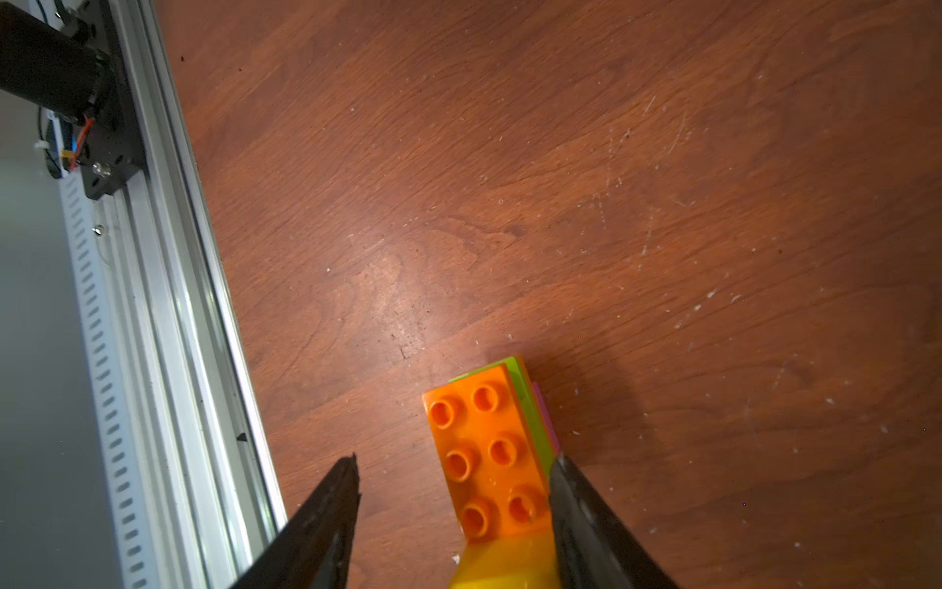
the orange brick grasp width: 3.0 cm
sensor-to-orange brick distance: 10.4 cm
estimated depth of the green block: 10.7 cm
